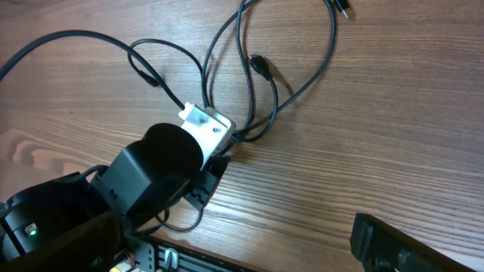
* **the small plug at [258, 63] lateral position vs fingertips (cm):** right: 2.5
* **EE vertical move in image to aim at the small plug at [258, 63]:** up
